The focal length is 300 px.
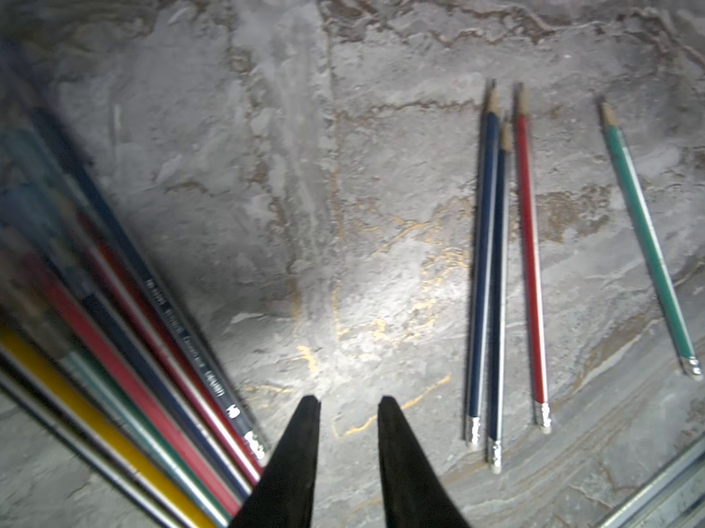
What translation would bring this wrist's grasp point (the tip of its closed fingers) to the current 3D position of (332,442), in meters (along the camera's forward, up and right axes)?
(0.062, -0.042, -0.010)

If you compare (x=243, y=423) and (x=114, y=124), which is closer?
(x=114, y=124)

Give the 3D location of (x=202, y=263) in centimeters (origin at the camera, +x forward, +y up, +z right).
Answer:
(13.4, 0.1, -6.8)

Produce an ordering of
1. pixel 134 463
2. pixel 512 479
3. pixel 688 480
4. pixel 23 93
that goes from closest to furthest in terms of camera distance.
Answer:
pixel 23 93 → pixel 134 463 → pixel 512 479 → pixel 688 480

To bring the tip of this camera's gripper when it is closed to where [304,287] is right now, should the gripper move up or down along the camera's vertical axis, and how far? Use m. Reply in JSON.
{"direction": "up", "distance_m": 0.035}

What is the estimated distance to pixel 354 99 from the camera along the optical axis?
0.442 ft

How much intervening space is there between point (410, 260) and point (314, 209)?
0.05m

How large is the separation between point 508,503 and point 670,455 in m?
0.12

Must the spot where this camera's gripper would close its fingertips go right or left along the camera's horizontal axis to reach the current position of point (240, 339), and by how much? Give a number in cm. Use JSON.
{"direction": "left", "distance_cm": 5.3}

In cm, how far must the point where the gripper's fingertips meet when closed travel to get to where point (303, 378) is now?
5.9

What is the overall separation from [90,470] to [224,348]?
7.9cm

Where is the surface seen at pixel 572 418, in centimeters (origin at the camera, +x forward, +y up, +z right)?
(18.8, -8.9, 13.7)

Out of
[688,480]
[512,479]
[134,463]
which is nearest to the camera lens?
[134,463]

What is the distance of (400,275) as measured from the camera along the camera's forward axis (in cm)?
15.3

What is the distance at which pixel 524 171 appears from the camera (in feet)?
0.50

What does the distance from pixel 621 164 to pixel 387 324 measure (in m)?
0.15

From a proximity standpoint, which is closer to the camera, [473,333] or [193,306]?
[193,306]

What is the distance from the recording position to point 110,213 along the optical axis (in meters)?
0.12

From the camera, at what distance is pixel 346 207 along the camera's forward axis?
0.14 m

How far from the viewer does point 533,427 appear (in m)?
0.18

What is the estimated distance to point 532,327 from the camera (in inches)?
6.60

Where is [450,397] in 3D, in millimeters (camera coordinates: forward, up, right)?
(170, -70, 55)

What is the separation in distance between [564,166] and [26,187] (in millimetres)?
252

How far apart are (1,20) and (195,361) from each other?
0.477ft

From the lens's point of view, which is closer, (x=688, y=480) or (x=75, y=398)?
(x=75, y=398)

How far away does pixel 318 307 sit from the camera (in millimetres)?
147

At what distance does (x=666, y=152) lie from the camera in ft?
0.56
